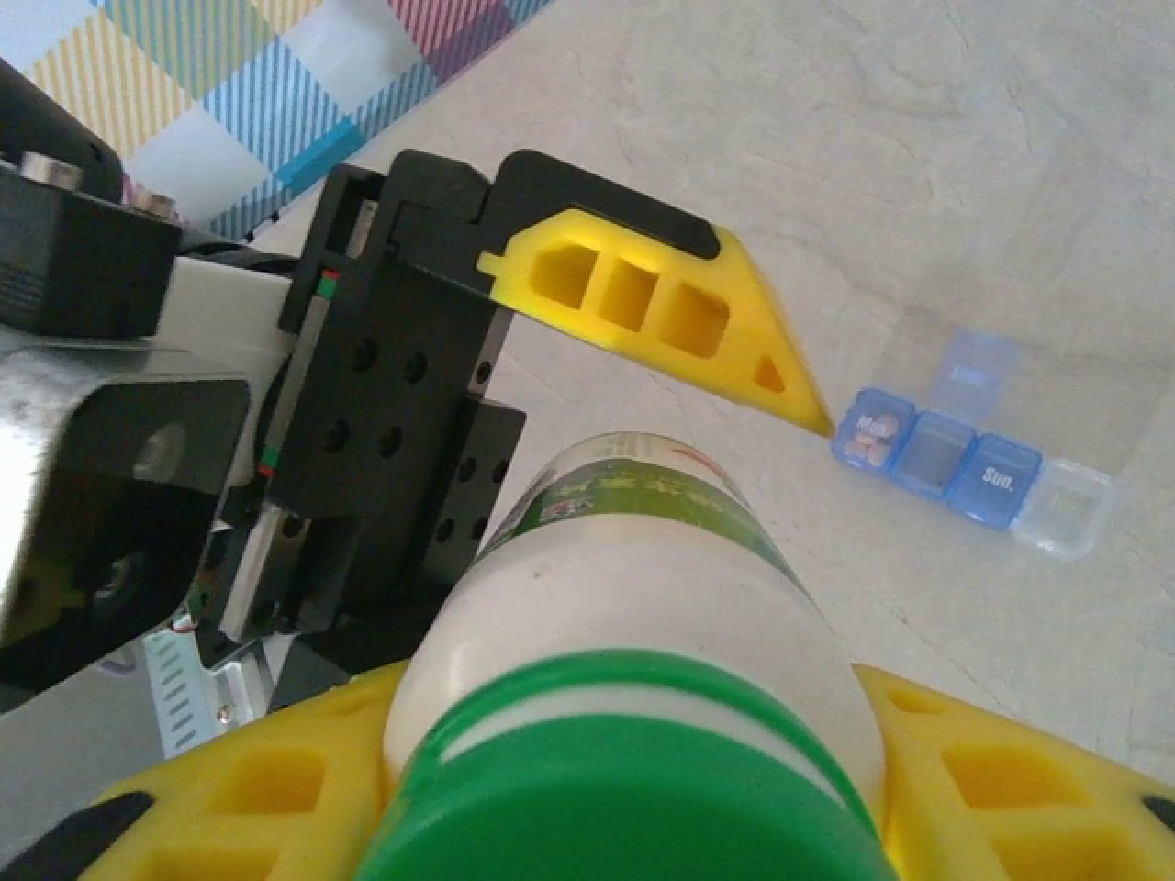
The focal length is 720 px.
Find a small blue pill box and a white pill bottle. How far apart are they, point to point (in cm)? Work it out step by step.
Small blue pill box: at (1001, 468), depth ≈ 32.2 cm
White pill bottle: at (630, 665), depth ≈ 5.8 cm
Difference in the image plane ≈ 18.6 cm
Depth difference = 32.2 − 5.8 = 26.4 cm
Distance = √(difference in the image plane² + depth difference²) = √(18.6² + 26.4²) = 32.3 cm
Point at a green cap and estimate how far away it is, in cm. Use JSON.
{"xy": [564, 797], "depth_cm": 4.7}
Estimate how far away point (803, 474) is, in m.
0.38
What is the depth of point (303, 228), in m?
0.60
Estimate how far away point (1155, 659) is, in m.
0.30
